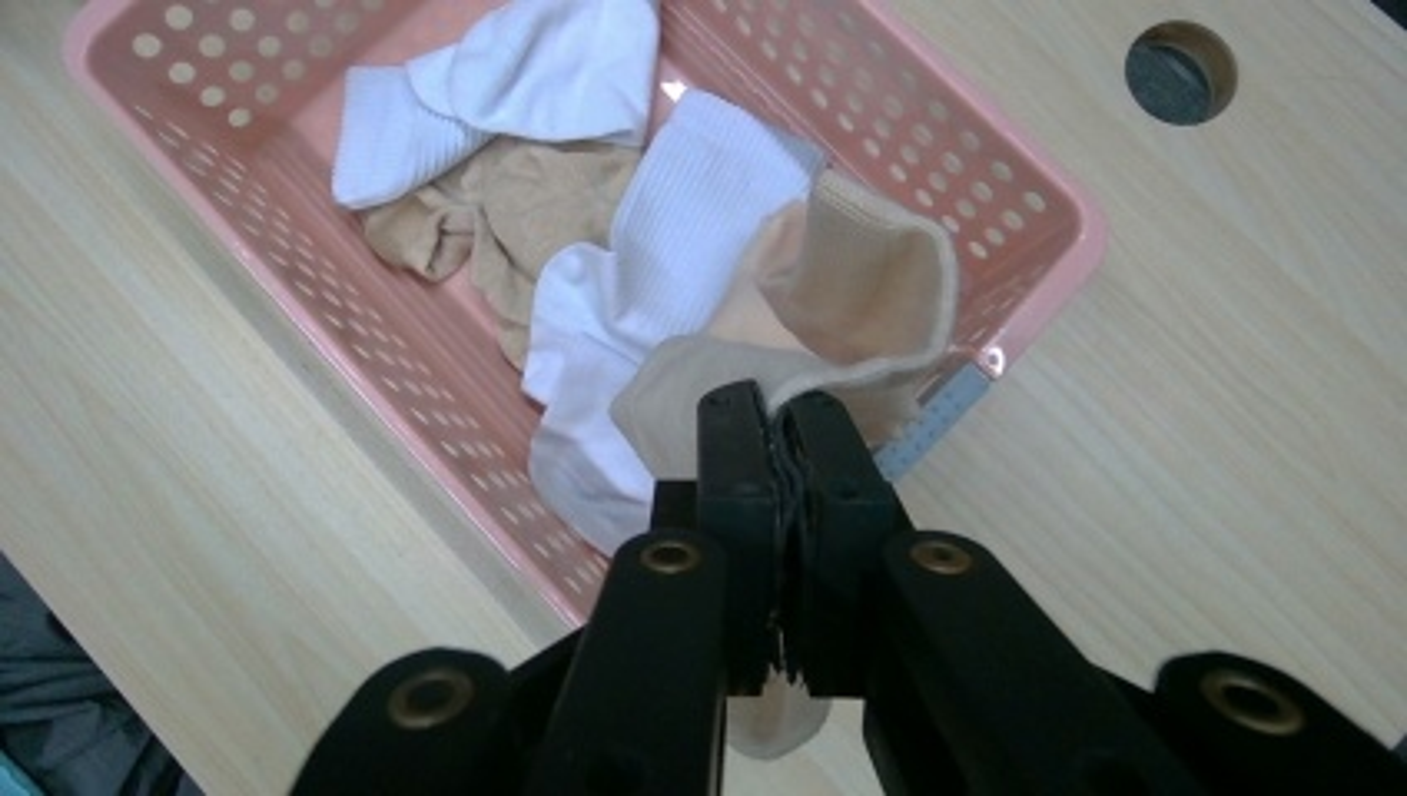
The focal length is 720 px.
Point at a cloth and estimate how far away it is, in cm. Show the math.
Pixel: (545, 77)
Opposite edges: (341, 127), (655, 54)
Size in the image = √((655 − 341)² + (127 − 54)²) = 322 px
Actual size ≈ 13.9 cm
Distance = focal length × actual size / size in the image = 720 × 13.9 / 322 = 31.1 cm
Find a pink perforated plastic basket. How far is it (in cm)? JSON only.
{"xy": [214, 74], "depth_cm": 28.3}
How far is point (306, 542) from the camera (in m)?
0.304
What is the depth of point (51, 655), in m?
0.339
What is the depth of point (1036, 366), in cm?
30.6
